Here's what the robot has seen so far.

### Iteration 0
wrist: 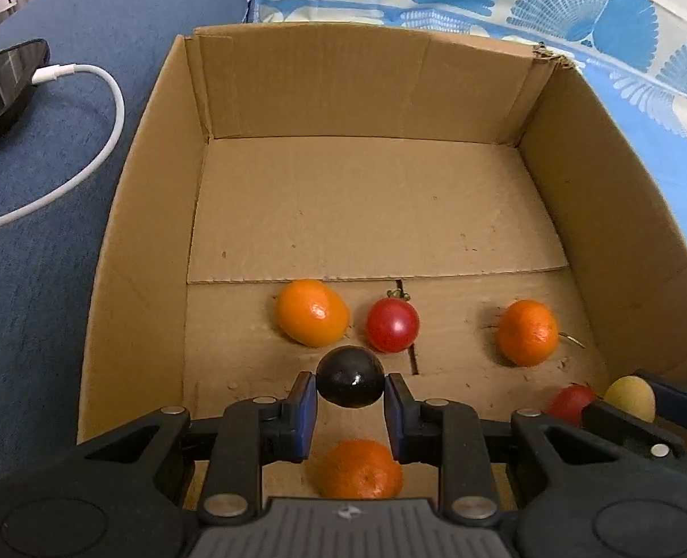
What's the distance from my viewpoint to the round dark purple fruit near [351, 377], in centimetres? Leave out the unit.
14.3
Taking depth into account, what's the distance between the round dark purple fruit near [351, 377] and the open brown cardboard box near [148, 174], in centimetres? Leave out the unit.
13.8

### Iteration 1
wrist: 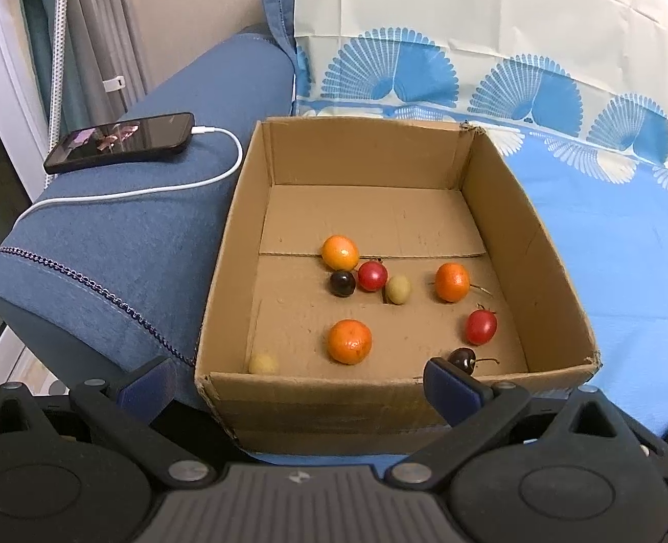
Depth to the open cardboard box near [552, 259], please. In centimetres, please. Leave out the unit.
29.1
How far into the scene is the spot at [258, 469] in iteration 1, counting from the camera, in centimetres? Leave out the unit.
6.0
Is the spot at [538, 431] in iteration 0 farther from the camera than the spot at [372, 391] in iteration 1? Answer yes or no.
no
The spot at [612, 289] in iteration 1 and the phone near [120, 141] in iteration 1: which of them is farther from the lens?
spot at [612, 289] in iteration 1
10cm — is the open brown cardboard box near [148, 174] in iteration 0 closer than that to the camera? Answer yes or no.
no
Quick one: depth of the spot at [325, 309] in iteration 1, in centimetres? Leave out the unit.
37.3
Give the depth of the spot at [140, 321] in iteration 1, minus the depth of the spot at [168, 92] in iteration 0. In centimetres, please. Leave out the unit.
3.8
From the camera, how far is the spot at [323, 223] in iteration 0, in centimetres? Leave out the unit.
28.2
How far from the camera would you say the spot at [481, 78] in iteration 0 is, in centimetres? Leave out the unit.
27.9
